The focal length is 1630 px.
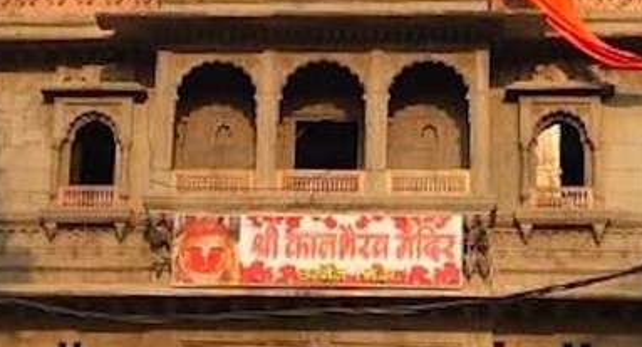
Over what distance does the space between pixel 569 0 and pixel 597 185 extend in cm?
215

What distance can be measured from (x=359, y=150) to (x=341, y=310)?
2.48 m

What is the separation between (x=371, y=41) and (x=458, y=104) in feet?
4.36

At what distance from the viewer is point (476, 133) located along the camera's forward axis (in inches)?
710

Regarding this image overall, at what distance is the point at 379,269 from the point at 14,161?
14.8ft

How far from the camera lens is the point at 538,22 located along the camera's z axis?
18322 millimetres

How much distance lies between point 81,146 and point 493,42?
4968 millimetres

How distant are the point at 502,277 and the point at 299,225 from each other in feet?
7.43

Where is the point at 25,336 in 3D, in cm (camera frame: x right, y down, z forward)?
(-329, 181, 1810)

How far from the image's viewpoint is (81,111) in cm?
1895

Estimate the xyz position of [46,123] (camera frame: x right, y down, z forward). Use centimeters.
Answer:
(-320, -59, 1898)

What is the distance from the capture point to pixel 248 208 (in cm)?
1794

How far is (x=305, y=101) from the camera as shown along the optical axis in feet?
63.4

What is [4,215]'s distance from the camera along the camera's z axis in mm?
18453

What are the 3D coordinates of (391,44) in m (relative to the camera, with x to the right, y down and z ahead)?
(0.79, -1.45, 18.49)

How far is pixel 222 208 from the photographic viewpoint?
18.0 metres

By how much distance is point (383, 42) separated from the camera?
18.5 meters

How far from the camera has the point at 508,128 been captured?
18669 millimetres
